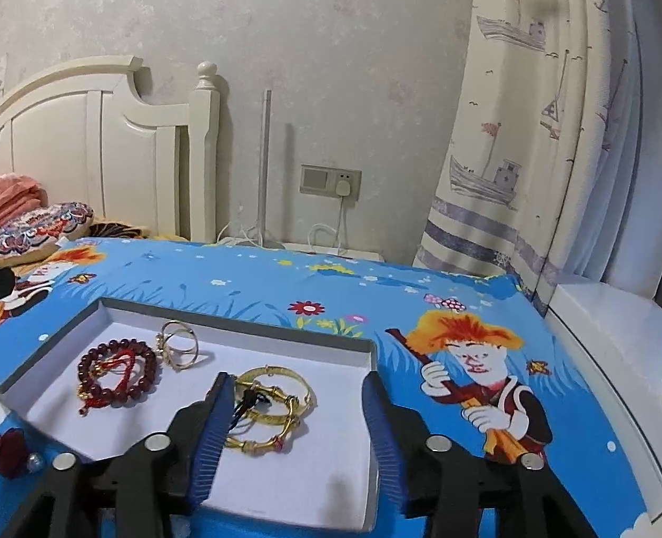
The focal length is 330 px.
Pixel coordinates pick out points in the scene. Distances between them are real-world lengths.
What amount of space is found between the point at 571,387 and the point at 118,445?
0.451 m

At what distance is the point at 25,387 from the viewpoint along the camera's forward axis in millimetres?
168

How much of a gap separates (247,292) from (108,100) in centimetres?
96.8

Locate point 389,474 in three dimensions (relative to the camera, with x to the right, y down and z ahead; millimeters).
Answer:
(17, 55, 74)

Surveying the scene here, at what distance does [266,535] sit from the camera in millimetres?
138

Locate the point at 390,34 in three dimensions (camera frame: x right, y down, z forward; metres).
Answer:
(0.192, -0.691, 0.762)

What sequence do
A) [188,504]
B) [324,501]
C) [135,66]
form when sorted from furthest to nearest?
[135,66] → [324,501] → [188,504]

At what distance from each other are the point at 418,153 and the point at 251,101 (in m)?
0.512

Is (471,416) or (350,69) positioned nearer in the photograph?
(471,416)

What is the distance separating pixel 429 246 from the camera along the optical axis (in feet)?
2.355

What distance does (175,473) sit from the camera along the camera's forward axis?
0.059m

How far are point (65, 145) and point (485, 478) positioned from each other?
1.405 m

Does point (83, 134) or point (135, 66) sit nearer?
point (135, 66)

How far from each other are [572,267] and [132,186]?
1.212 meters

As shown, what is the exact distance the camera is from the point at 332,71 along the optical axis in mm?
820

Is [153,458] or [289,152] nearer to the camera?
[153,458]

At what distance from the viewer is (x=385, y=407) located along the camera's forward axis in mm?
94

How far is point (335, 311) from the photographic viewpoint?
0.383m

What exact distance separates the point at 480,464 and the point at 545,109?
24.91 inches

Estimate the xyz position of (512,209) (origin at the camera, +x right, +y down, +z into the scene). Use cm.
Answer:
(38.6, -13.3, 60.5)

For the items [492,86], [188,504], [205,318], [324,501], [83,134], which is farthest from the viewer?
[83,134]

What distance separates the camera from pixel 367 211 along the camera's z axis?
97.4cm

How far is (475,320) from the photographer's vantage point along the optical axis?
40.2cm
